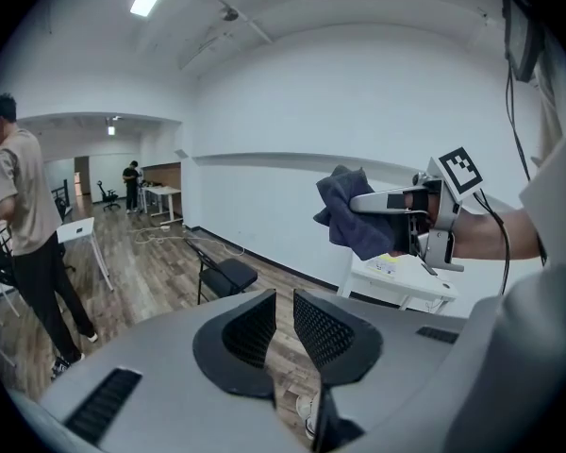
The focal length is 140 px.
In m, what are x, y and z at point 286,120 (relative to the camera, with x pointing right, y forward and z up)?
(0.033, 1.274, 1.110)

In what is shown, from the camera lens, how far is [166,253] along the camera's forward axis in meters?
1.90

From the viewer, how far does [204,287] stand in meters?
1.46

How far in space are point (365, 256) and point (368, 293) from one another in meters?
1.66

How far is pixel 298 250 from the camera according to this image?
1755mm

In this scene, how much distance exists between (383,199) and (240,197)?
2070mm

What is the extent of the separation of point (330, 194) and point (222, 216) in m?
2.44

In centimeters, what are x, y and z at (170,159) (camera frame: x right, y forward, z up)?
(-281.6, 280.0, 163.7)

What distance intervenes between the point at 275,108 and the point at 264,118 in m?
0.18

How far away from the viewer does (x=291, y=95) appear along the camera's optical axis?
3.827 ft

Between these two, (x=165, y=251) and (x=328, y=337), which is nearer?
(x=328, y=337)

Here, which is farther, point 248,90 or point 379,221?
point 248,90

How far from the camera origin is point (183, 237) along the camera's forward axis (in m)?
2.46

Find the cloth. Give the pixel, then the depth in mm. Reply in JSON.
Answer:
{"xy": [351, 217], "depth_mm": 199}

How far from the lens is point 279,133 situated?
1.35 metres

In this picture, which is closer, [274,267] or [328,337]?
[328,337]

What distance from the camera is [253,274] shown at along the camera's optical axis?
1219mm

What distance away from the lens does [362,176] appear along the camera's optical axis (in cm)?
18.4
